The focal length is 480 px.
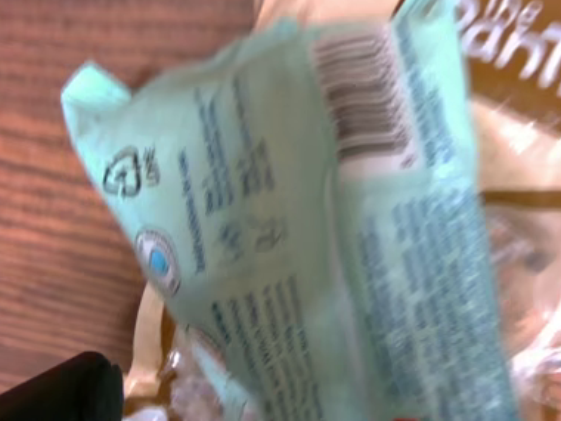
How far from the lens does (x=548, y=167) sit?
127 mm

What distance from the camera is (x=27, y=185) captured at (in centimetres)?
15.1

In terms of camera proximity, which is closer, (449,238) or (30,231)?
(449,238)

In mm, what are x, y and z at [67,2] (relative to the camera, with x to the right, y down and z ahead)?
(-57, -56, 138)

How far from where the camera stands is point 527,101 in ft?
0.408

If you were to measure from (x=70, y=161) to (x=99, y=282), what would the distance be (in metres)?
0.037

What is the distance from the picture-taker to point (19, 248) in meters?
0.155

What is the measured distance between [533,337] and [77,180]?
0.473 feet

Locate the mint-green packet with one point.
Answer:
[313, 211]

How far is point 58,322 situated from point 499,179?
5.54 inches

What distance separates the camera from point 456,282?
0.095m

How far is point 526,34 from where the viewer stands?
12.1 centimetres

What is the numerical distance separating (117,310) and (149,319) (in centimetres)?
1.0

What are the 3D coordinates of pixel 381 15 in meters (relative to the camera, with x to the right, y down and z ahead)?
(0.027, -0.052, 0.126)

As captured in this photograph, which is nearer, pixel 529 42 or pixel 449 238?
pixel 449 238

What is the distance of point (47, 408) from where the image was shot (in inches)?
3.22

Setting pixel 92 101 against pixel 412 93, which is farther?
pixel 92 101

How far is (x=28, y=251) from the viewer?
0.155 m
